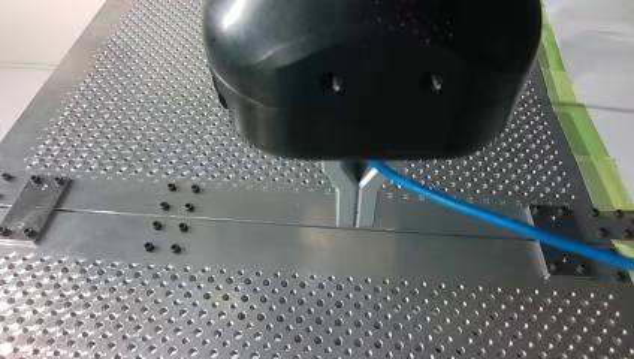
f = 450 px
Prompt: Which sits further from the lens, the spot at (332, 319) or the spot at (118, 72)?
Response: The spot at (118, 72).

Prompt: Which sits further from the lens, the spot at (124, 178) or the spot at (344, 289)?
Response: The spot at (124, 178).

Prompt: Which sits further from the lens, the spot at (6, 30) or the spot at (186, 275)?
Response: The spot at (6, 30).

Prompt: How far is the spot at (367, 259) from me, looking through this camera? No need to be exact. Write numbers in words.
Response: Fifty-one centimetres.

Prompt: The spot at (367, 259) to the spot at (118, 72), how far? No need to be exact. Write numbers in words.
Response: Fifty-one centimetres.

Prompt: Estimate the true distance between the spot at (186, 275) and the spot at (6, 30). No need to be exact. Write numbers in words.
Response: One hundred fourteen centimetres.

